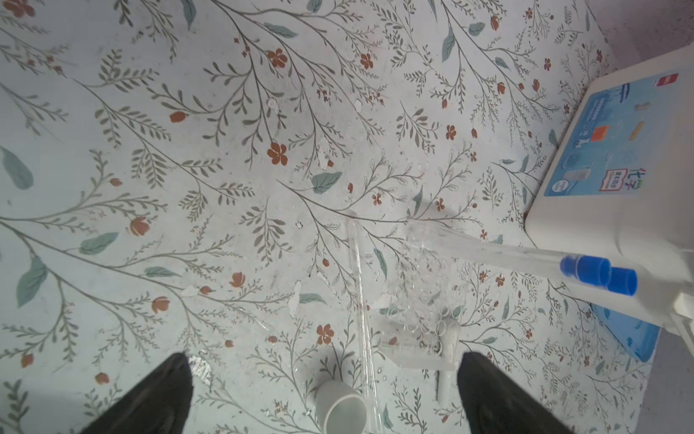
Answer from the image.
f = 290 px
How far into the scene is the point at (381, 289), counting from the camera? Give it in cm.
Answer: roughly 30.4cm
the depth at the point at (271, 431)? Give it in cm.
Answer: roughly 25.8cm
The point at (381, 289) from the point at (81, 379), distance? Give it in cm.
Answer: roughly 24.9cm
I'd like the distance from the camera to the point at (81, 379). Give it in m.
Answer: roughly 0.189m
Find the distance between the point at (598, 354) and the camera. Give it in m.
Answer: roughly 0.538m
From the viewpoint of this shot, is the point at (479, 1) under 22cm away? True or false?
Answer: false
